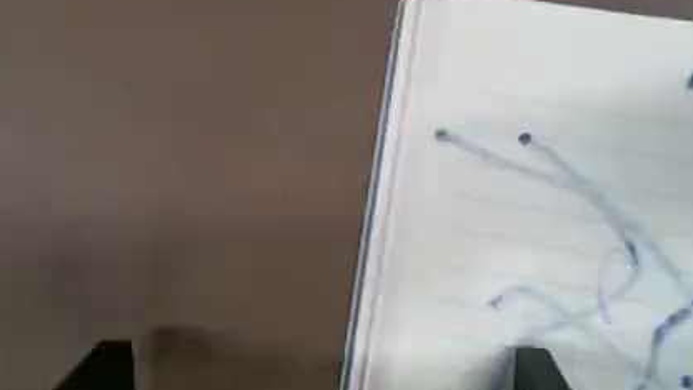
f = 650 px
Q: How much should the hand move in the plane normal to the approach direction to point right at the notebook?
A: right 0.071 metres and up 0.040 metres
